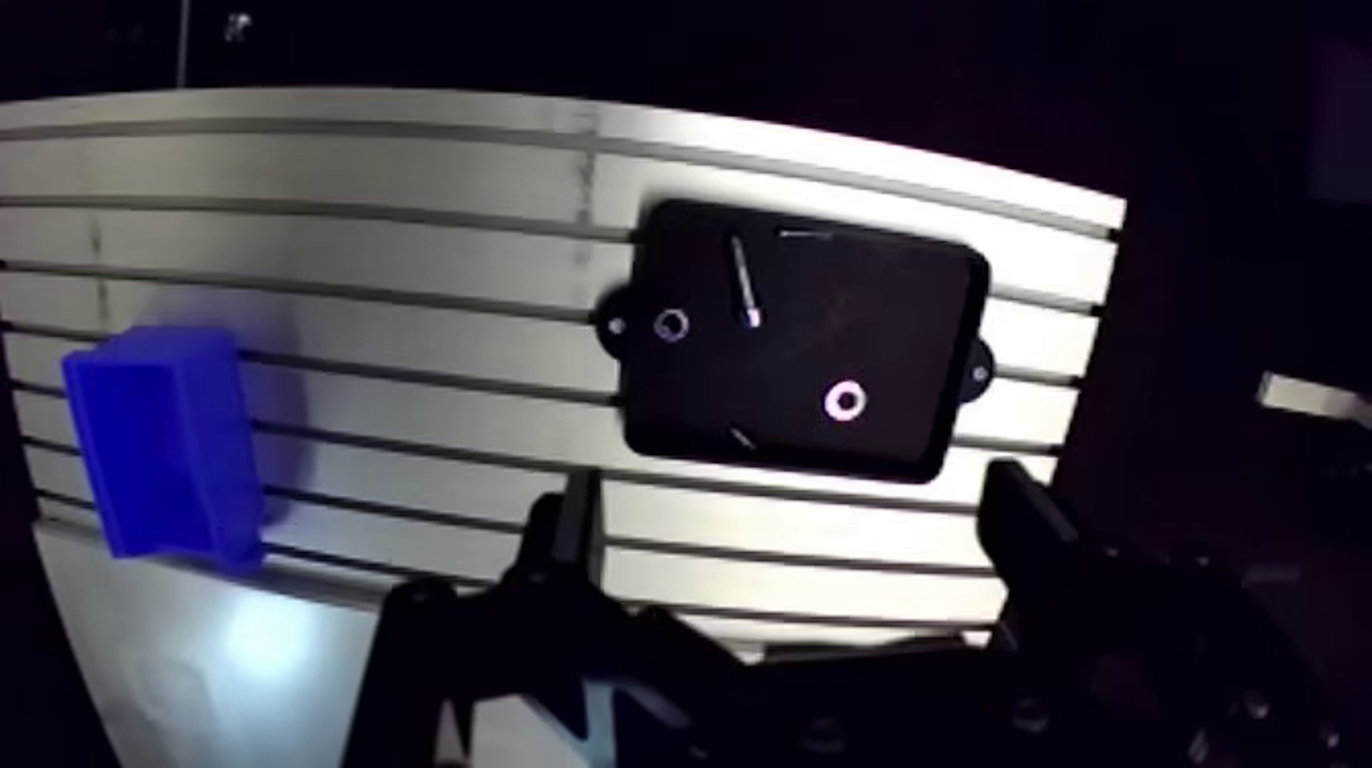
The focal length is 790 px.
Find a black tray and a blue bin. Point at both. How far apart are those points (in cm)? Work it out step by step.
Black tray: at (901, 307), depth: about 44.3 cm
Blue bin: at (162, 440), depth: about 48.1 cm
Offset in the image plane: about 50.5 cm
Depth offset = 48.1 - 44.3 = 3.8 cm
Distance = sqrt(offset in the image plane^2 + depth offset^2) = sqrt(50.5^2 + 3.8^2) = 50.6 cm
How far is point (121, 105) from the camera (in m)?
0.399
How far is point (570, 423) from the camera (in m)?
0.479
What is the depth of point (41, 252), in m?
0.434
